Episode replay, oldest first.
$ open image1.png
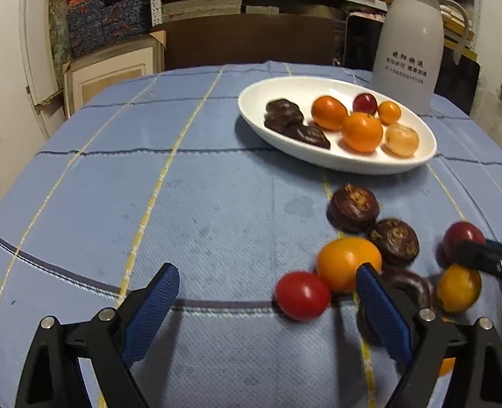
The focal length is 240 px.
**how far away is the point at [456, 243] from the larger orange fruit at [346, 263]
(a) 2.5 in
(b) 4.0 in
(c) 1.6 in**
b

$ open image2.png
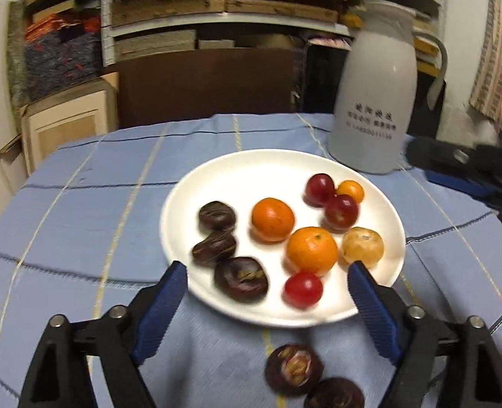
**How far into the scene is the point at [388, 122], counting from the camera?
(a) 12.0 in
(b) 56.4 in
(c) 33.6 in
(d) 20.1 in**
a

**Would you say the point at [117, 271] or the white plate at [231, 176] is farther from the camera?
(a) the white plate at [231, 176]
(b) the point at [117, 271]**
a

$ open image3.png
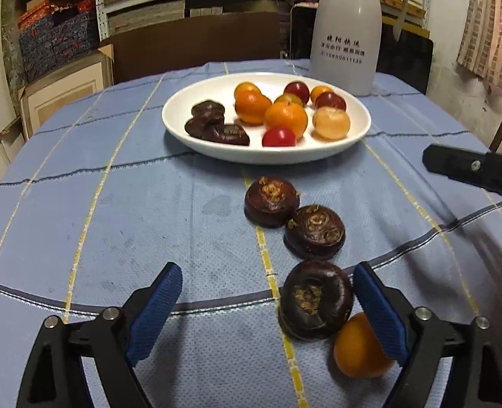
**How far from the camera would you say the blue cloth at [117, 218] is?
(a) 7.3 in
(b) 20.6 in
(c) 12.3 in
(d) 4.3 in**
a

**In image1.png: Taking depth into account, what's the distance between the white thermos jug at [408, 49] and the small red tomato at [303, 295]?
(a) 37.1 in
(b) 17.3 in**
b

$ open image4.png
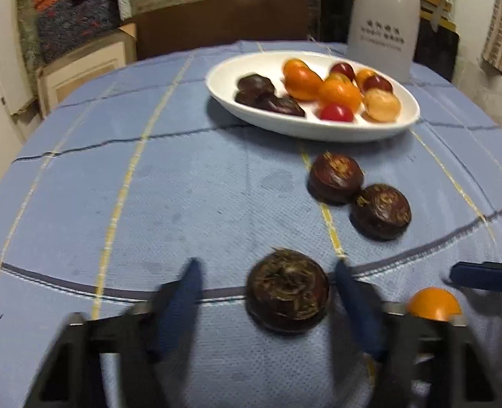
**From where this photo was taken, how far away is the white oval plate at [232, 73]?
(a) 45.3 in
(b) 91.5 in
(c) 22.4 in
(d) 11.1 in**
d

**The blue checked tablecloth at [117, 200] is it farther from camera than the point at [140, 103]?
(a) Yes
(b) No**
b

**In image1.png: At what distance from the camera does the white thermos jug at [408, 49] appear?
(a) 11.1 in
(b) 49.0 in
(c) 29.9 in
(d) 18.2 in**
a

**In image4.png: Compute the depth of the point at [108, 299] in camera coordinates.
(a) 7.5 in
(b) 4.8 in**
b

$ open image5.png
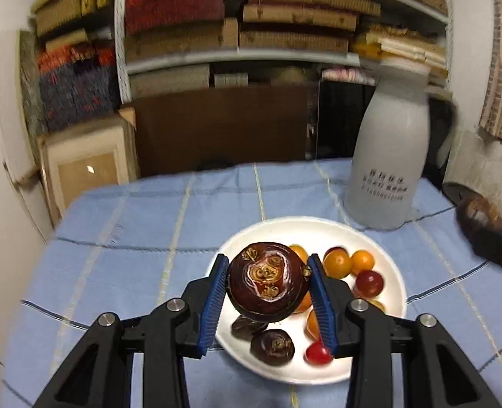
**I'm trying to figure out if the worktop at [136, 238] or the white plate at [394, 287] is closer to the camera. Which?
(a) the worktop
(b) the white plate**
b

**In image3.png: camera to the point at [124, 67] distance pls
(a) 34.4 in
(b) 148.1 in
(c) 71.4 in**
a

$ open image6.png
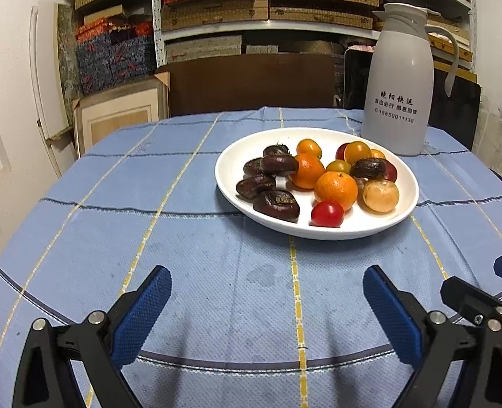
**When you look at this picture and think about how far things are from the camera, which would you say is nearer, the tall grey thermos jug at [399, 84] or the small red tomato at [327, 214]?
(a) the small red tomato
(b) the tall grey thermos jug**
a

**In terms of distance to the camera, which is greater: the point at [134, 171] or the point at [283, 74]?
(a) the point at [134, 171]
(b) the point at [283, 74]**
b

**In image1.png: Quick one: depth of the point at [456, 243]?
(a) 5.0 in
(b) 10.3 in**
a

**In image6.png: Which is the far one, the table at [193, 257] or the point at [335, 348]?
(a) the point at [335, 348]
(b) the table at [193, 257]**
b

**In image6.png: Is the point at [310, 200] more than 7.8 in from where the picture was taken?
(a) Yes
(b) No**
a

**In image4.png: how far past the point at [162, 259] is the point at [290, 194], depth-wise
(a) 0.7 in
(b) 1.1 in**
b

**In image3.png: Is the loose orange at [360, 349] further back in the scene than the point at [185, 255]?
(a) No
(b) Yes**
a

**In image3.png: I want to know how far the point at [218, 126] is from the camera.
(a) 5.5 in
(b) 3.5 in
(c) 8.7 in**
c

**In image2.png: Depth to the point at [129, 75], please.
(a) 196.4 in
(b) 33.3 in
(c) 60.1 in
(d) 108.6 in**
b

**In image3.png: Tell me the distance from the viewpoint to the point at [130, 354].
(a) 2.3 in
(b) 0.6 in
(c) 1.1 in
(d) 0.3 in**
a

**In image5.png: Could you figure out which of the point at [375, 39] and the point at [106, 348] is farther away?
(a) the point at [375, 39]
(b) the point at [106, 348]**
a

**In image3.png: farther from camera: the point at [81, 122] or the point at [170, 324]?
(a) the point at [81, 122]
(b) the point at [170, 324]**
a

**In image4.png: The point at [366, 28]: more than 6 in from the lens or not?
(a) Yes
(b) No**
a

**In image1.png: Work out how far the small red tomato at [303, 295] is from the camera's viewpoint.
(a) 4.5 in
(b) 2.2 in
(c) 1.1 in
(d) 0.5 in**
a

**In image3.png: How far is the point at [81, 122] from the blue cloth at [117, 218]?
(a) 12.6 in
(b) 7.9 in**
a

